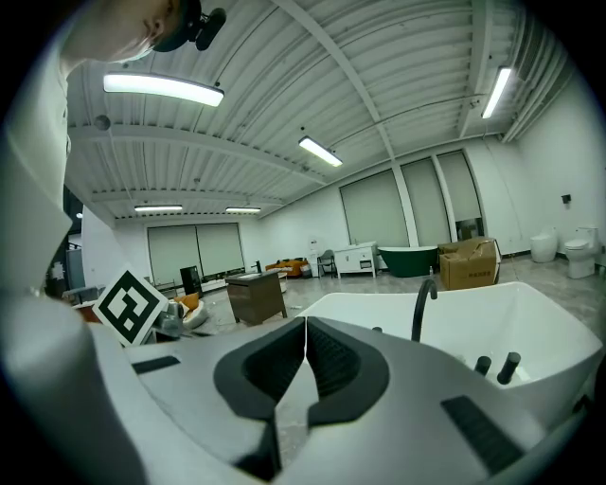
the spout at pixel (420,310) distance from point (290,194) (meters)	4.96
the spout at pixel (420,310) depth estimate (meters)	0.28
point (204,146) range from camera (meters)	1.63
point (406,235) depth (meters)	3.10
